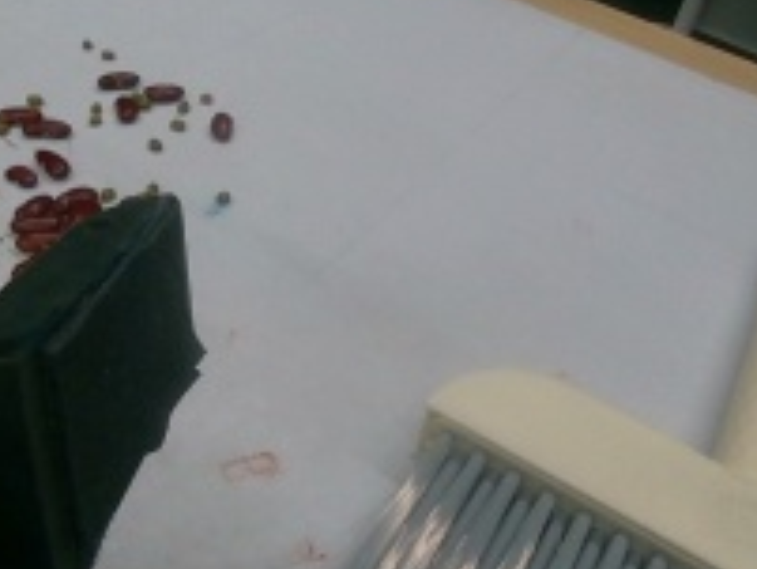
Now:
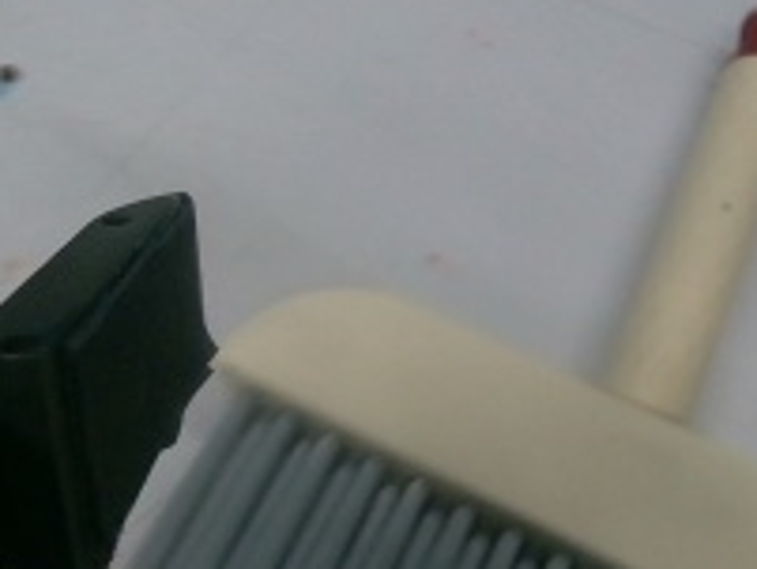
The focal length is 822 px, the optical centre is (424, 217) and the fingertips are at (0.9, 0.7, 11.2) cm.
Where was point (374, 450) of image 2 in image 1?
[551, 486]
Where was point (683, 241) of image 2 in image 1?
[756, 385]
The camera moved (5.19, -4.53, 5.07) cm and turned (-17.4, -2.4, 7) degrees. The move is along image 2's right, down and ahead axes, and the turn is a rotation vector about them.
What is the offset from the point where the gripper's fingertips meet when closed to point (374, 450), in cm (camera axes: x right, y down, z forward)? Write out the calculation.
In image 1: (551, 486)
Lens distortion: small
Without the rotation = (551, 486) rotated by (17.4, 2.4, -7) degrees = (596, 210)
Disparity in y = 210 - 450 = -240 px
Pixels from centre = 210 - 217 = -7 px
Depth = (focal length * move down - pixels from centre * move ahead) / disparity = (822 * (-4.53) - (-7) * 5.07) / (-240) = (-3723.66 - (-35.49)) / (-240) = -3688.17 / (-240) = 15.4 cm
Right of the camera = (x - centre x) * depth / focal length = (374 - 424) * 15.4 / 822 = -0.9 cm
Down from the camera = (y - centre y) * depth / focal length = (450 - 217) * 15.4 / 822 = 4.4 cm
From the fingertips = (right, down, depth) - fingertips = (-0.9, 4.4, 15.4) - (0.9, 0.7, 11.2) = (-1.8, 3.7, 4.2) cm
Is that point where the fingertips would close? no
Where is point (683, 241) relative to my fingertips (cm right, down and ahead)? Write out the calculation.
In image 1: (756, 385)
Lens distortion: small
Without the rotation = (756, 385) rotated by (17.4, 2.4, -7) degrees = (797, 90)
Disparity in y = 90 - 241 = -151 px
Pixels from centre = 90 - 217 = -127 px
Depth = (focal length * move down - pixels from centre * move ahead) / disparity = (822 * (-4.53) - (-127) * 5.07) / (-151) = (-3723.66 - (-643.89)) / (-151) = -3079.77 / (-151) = 20.4 cm
Right of the camera = (x - centre x) * depth / focal length = (683 - 424) * 20.4 / 822 = 6.4 cm
Down from the camera = (y - centre y) * depth / focal length = (241 - 217) * 20.4 / 822 = 0.6 cm
From the fingertips = (right, down, depth) - fingertips = (6.4, 0.6, 20.4) - (0.9, 0.7, 11.2) = (5.5, -0.1, 9.2) cm
Is that point where the fingertips would close? no
